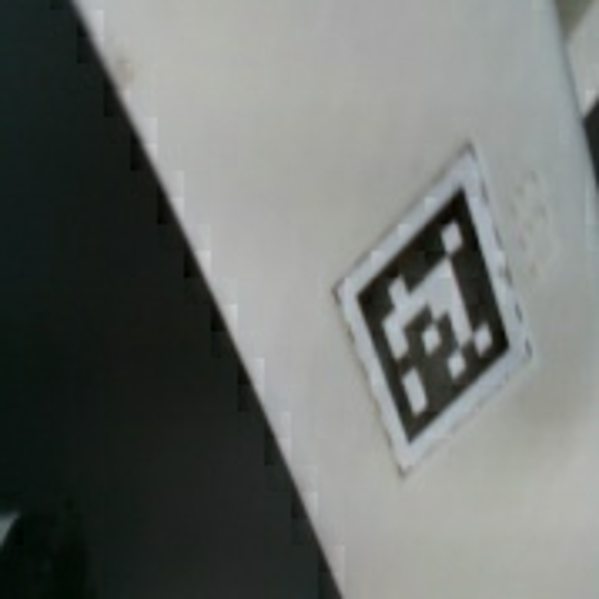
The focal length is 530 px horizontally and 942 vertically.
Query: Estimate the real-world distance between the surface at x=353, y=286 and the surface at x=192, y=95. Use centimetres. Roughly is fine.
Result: 3 cm
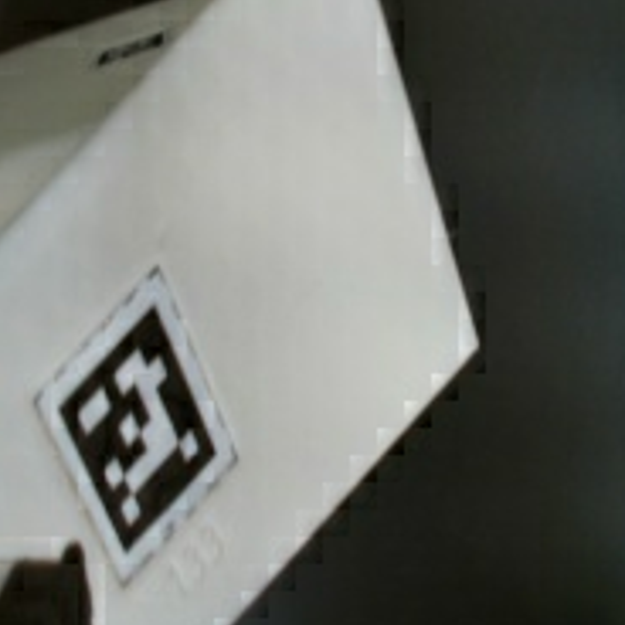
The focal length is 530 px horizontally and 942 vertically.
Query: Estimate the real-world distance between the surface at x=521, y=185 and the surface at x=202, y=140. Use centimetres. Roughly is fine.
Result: 26 cm
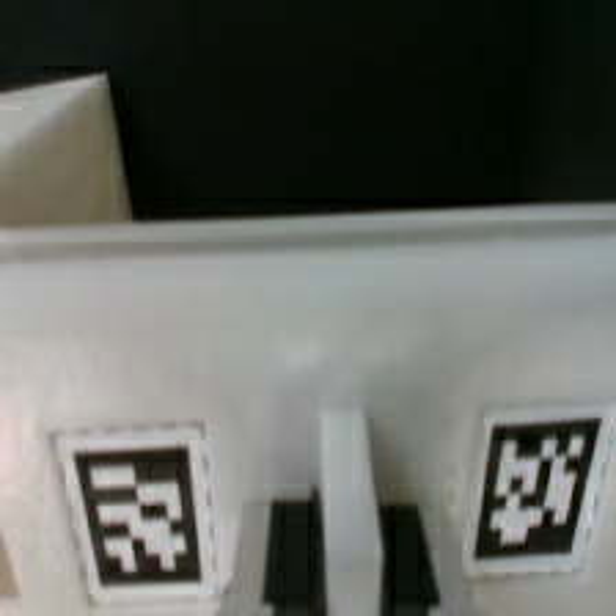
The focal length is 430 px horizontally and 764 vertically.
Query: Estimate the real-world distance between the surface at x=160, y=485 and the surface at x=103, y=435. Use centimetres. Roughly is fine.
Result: 1 cm
